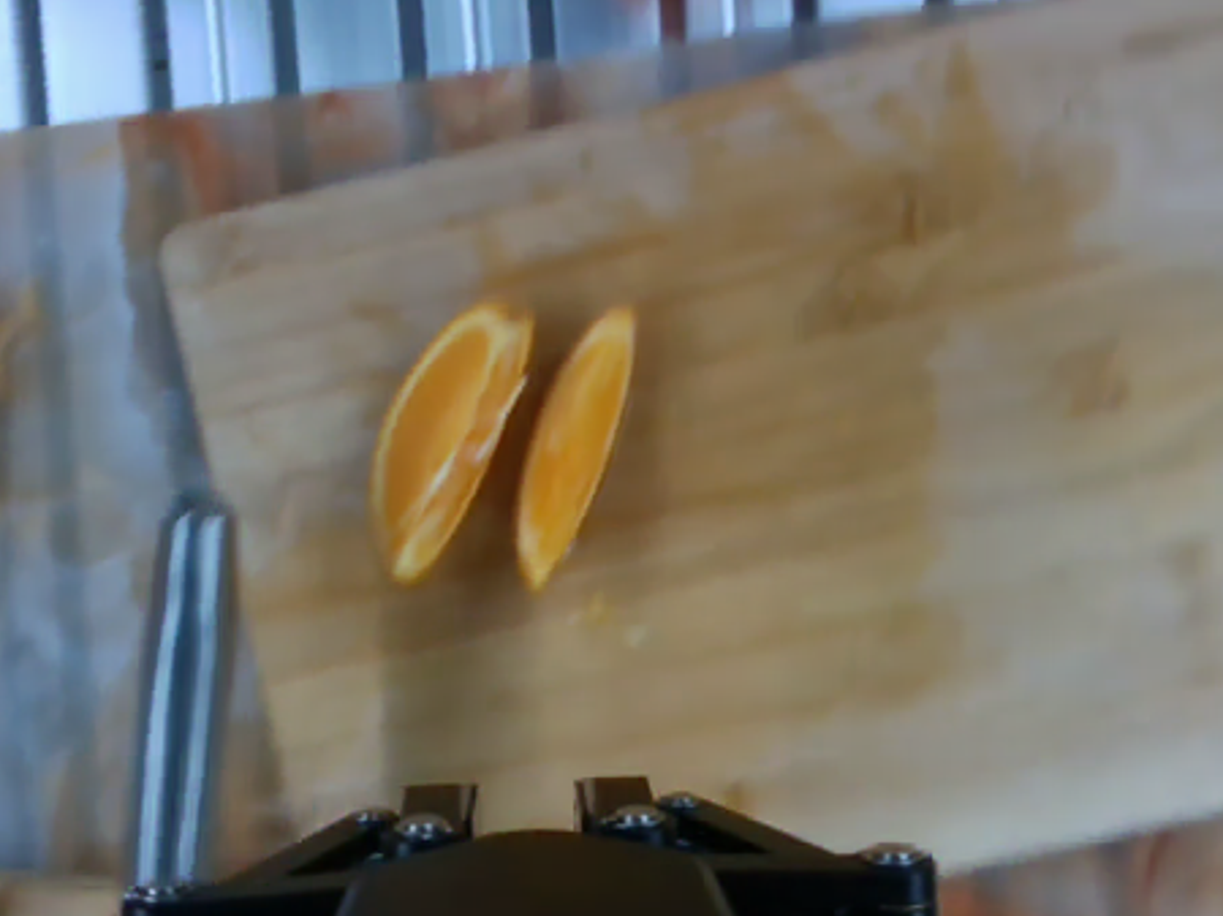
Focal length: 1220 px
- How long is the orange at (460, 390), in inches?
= 3.0
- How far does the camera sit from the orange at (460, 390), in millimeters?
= 339
